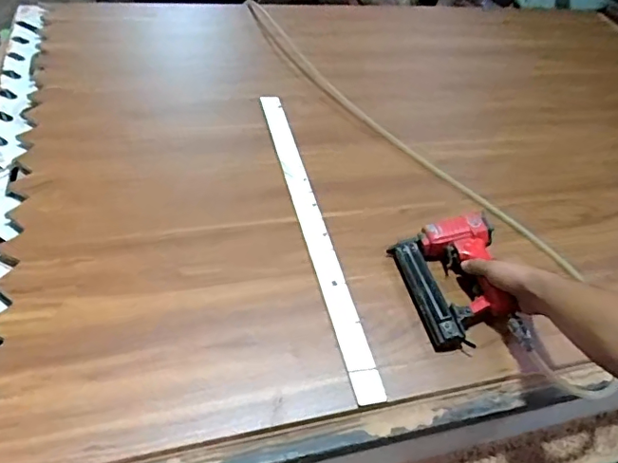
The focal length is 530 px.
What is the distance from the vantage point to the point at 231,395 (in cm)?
69.7

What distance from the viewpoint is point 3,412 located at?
659 millimetres

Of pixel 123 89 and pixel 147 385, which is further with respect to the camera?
pixel 123 89

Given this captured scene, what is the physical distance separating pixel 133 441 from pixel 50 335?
0.661 feet

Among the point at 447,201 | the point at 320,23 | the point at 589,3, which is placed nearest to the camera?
the point at 447,201

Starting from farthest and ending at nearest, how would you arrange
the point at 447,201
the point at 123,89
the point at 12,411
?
the point at 123,89 → the point at 447,201 → the point at 12,411

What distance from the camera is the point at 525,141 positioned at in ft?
3.85

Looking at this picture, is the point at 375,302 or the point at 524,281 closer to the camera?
the point at 524,281

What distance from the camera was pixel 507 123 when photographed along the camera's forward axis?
4.059 ft

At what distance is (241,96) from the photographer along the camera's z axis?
1.24 meters

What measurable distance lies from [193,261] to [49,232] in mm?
239

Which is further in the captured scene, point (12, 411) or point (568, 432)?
point (568, 432)

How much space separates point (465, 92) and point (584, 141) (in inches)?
14.08

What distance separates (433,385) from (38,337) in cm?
54.5

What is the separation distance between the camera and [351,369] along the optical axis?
73.6cm

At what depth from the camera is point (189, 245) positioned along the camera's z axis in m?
0.87

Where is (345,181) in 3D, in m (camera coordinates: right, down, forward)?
(0.069, -0.094, 1.007)

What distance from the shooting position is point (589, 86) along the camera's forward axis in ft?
4.18

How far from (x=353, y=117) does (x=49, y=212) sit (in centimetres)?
61.9

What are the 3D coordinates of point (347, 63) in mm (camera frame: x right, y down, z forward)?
(104, -448, 1412)

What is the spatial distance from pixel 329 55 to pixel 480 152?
491 millimetres

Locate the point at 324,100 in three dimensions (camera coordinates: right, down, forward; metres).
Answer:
(0.034, -0.292, 1.184)

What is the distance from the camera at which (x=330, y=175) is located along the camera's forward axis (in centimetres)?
101.3
